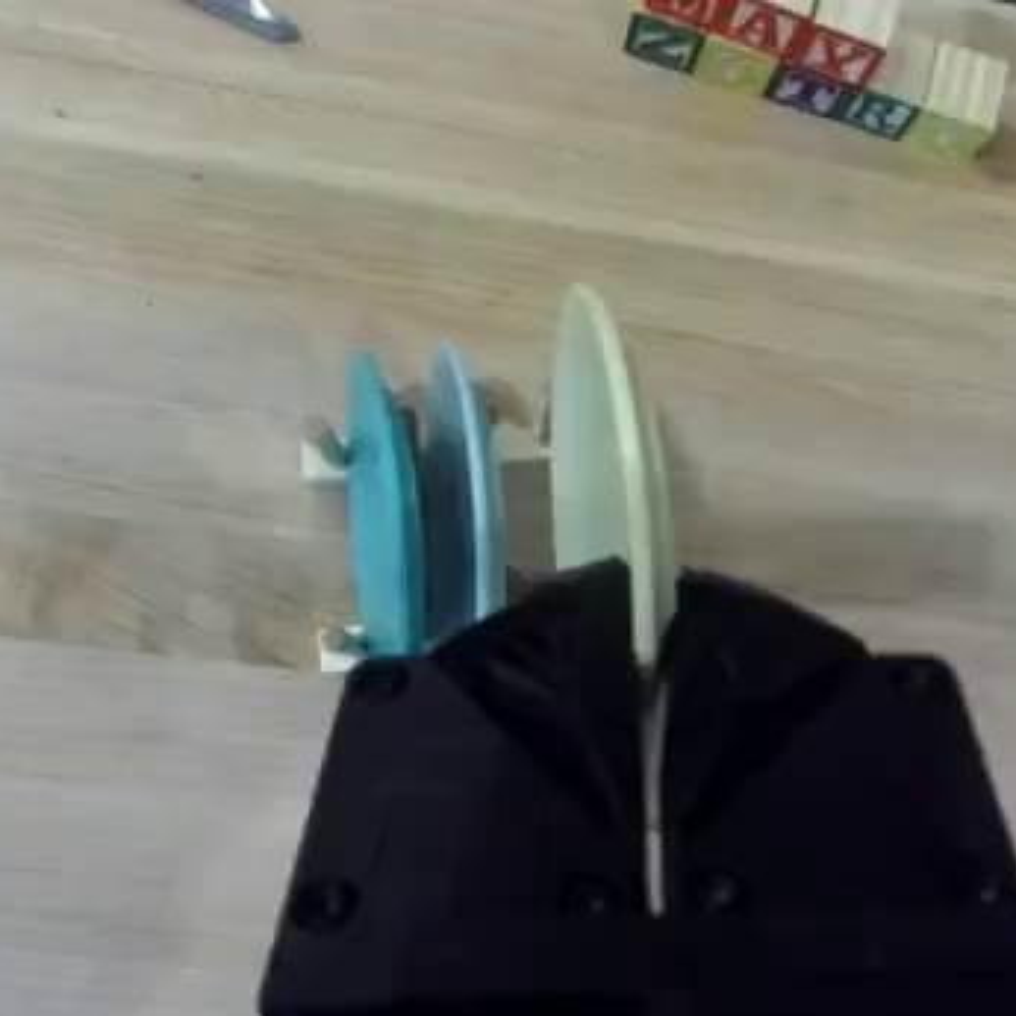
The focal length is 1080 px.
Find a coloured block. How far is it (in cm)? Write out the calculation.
Pixel: (734, 69)
Endpoints: (698, 56), (771, 80)
Apparent span = sqrt((771 - 698)^2 + (80 - 56)^2) = 77 px
Actual span ≈ 3.0 cm
Depth = focal length * actual span / apparent span = 1080 * 3.0 / 77 = 42.1 cm
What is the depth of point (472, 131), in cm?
42.3
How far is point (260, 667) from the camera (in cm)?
38.6
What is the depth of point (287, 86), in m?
0.413
